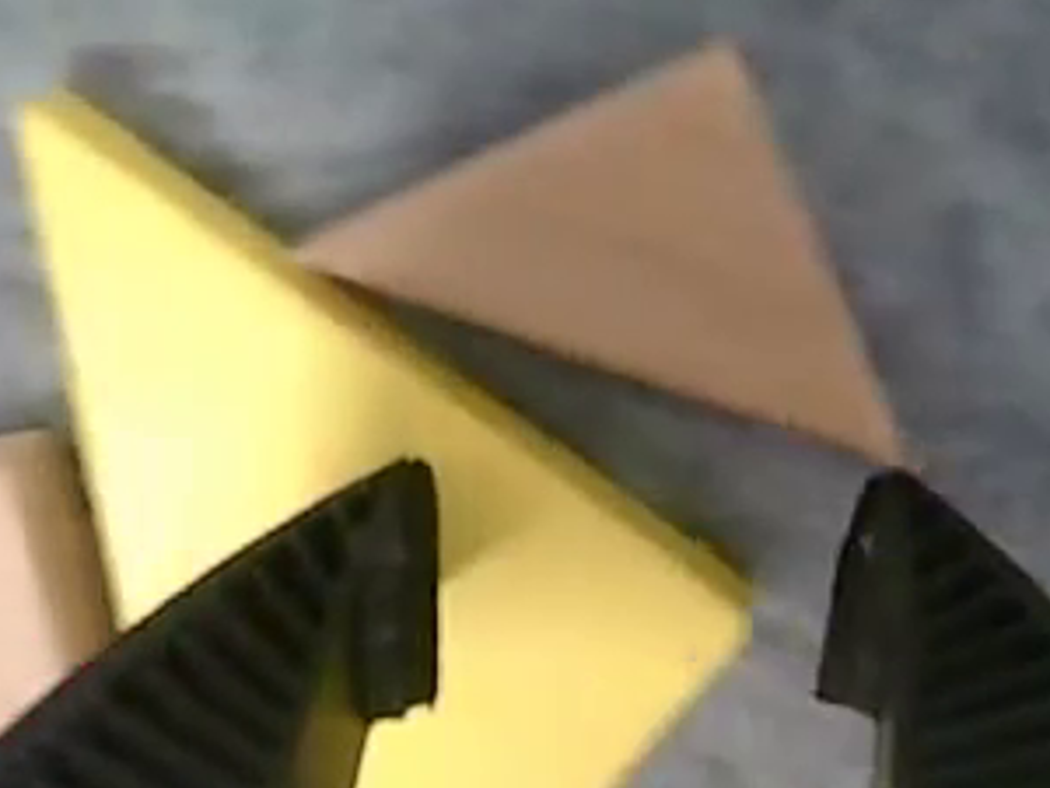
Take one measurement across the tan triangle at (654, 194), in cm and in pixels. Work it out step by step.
Physical span: about 2.6 cm
Endpoints: (595, 366), (708, 42)
Span in pixels = sqrt((708 - 595)^2 + (366 - 42)^2) = 343 px
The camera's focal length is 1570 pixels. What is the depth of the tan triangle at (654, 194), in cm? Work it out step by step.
Distance from the camera = focal length * physical span / span in pixels = 1570 * 2.6 / 343 = 11.9 cm
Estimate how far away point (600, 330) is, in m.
0.123
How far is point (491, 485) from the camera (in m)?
0.122
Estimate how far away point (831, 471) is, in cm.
12.7
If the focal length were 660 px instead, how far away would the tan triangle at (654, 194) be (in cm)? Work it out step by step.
Distance from the camera = focal length * physical span / span in pixels = 660 * 2.6 / 343 = 5.0 cm
